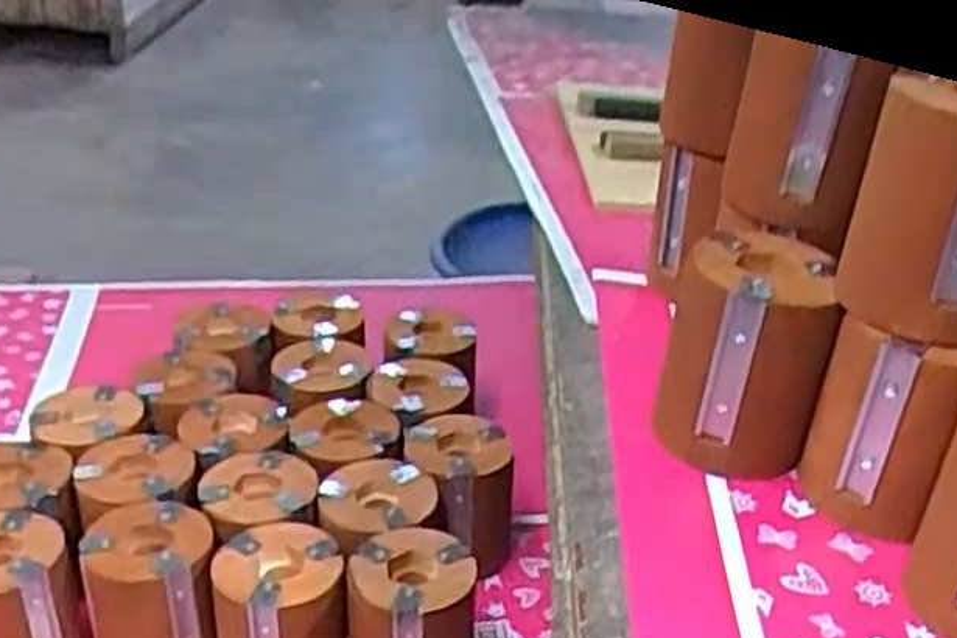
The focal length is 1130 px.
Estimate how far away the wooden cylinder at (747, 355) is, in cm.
57.0
